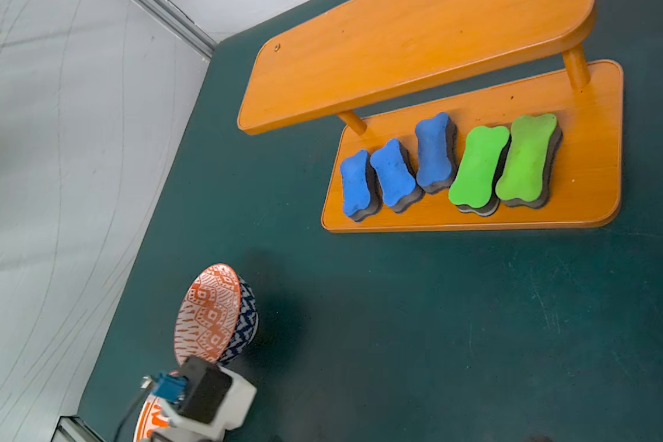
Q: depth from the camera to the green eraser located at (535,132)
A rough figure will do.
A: About 319mm.
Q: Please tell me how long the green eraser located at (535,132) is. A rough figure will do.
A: Around 74mm, longest side.
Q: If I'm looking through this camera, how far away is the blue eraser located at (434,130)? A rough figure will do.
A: That's 377mm.
